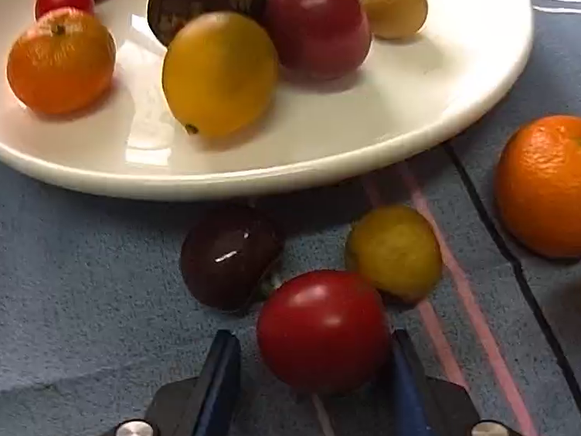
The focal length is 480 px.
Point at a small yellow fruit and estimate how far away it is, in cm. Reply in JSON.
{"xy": [395, 253], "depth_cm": 11.8}
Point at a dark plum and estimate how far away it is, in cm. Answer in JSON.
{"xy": [230, 257], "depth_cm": 11.9}
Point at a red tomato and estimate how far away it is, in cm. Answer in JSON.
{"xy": [323, 331], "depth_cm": 10.3}
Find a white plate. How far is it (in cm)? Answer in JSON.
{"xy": [472, 107], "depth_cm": 12.8}
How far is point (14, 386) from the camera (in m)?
0.114
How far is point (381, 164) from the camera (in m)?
0.119
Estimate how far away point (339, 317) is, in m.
0.104
